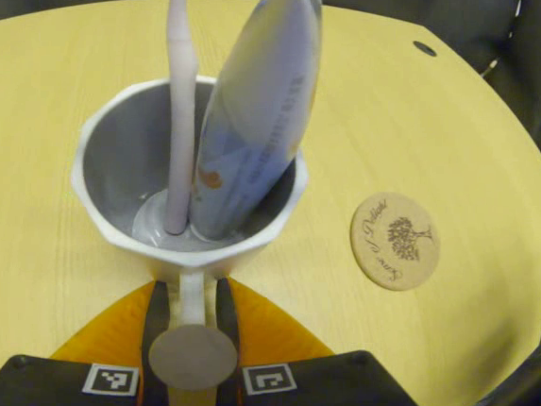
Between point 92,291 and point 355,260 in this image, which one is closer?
point 92,291

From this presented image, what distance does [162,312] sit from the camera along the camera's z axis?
0.11 metres

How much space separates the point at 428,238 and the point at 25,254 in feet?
1.09

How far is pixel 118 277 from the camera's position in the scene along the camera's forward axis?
0.574ft

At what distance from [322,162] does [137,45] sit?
0.27m

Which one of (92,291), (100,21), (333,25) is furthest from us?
(333,25)

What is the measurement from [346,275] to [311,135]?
148mm

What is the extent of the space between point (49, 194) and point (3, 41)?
0.36 meters

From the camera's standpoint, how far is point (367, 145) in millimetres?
296

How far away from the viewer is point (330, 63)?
1.186 ft

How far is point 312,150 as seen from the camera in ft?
0.89

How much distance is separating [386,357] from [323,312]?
75mm

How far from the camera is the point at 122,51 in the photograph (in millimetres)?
287

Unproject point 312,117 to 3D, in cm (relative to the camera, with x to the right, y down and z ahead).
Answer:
(4.6, -9.6, 29.6)

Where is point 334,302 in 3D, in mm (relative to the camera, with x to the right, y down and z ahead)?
(50, 82, 208)

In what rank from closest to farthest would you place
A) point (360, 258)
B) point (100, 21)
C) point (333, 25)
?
1. point (360, 258)
2. point (100, 21)
3. point (333, 25)

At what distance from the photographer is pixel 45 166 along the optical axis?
0.20m

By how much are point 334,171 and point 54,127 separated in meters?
0.26

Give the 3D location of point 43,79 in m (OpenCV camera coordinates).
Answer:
(-0.246, -0.152, 0.238)

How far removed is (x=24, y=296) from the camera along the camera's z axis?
14.6cm

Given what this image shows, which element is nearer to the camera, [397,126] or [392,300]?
[392,300]

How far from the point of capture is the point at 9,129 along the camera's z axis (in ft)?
0.65
